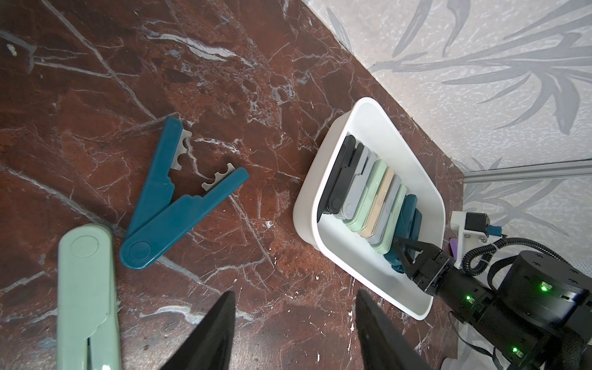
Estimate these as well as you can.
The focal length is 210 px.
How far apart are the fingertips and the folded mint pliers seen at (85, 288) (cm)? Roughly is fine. 19 centimeters.
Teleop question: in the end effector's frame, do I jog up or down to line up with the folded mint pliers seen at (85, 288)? Down.
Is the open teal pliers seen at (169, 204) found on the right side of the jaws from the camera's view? Nope.
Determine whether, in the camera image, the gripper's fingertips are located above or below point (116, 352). Above.
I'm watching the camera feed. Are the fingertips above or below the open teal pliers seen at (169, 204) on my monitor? Below.
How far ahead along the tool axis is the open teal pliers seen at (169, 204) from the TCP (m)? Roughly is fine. 0.11 meters.
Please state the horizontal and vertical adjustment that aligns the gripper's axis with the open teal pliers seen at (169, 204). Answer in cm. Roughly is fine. Left: 12 centimeters, down: 2 centimeters.
